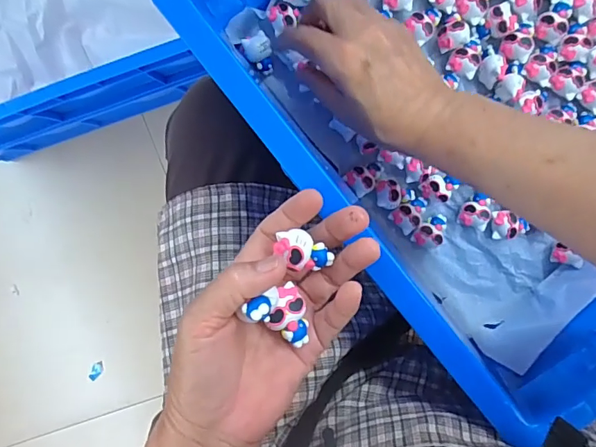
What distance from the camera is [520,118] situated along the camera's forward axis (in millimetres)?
274

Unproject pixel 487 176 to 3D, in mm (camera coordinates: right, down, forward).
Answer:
(117, -29, 280)

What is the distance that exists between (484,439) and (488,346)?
0.110 metres

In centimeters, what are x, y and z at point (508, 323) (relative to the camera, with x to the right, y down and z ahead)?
(18.9, 8.9, 40.7)

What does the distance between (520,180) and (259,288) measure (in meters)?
0.164

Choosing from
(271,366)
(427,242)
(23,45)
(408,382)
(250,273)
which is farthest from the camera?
(23,45)

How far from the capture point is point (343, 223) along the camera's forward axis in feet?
0.835

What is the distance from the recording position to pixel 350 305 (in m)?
0.246

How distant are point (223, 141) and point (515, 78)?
251 millimetres

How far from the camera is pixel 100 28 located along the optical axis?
702mm

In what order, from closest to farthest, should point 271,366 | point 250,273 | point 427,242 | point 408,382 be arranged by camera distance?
point 250,273
point 271,366
point 408,382
point 427,242

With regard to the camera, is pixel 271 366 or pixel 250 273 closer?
pixel 250 273

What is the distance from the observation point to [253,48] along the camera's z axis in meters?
0.396

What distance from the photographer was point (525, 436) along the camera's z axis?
28.8cm

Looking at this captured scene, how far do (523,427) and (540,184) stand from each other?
0.156 meters

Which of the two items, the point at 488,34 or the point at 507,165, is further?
the point at 488,34

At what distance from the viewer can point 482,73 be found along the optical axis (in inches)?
15.50

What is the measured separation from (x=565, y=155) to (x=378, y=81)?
119 millimetres

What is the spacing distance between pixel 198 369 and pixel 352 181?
0.230 meters

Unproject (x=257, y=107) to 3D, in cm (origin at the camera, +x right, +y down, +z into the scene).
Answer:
(-2.5, -7.1, 27.9)

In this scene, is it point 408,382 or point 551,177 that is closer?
point 551,177

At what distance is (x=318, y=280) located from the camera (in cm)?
27.7

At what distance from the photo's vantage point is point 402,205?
407 millimetres
